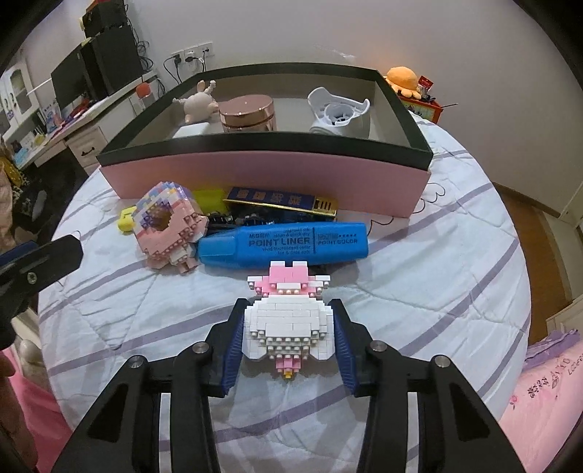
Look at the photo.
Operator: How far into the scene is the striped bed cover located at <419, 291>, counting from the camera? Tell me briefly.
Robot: Close to 12.3 centimetres.
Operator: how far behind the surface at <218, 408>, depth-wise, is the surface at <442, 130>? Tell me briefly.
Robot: Roughly 14.1 centimetres.
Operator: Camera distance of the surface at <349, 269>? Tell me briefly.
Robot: 13.6 centimetres, roughly.
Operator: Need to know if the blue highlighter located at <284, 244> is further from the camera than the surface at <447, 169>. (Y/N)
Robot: N.
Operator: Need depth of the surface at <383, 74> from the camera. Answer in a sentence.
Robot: That's 76.6 centimetres.
